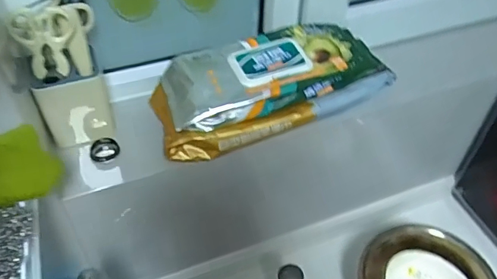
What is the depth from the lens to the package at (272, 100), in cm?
58.3
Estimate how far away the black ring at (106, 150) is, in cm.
56.7
